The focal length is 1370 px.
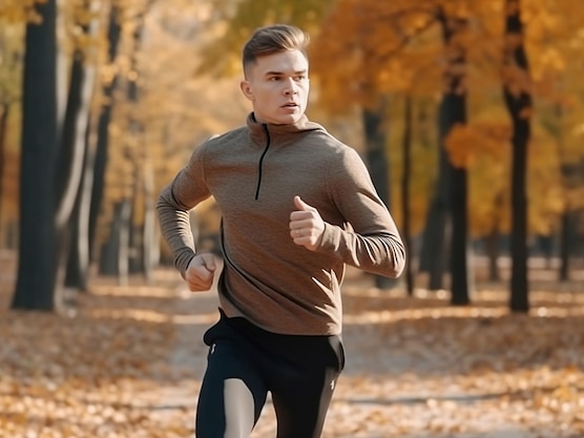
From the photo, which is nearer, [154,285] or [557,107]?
[557,107]

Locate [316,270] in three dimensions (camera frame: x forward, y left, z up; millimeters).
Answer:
(5082, -91, -190)

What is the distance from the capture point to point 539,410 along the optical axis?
1118 centimetres

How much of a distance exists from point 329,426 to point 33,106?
35.6ft

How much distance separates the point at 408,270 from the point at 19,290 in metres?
10.7

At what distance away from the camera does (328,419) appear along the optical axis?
1115cm

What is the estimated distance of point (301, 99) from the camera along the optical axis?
505 centimetres

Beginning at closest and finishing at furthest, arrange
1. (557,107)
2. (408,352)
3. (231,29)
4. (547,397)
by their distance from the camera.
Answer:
(547,397) < (408,352) < (231,29) < (557,107)

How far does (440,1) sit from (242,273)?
679 inches

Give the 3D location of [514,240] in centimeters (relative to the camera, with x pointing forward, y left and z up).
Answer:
(2166, -350, -33)

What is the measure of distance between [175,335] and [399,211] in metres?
24.0

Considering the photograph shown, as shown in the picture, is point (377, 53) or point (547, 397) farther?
point (377, 53)

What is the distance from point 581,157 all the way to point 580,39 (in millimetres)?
16354

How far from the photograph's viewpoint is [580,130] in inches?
1008

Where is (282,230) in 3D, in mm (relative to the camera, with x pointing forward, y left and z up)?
(5035, 37, -42)

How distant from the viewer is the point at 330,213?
5062 mm

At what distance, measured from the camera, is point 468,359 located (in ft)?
52.6

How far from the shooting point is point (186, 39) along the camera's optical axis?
190 feet

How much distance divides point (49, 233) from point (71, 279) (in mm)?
7308

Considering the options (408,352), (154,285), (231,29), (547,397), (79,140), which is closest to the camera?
(547,397)

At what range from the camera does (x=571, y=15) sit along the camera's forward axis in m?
21.4

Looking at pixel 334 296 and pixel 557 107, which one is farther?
pixel 557 107

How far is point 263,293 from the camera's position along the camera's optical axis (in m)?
5.11
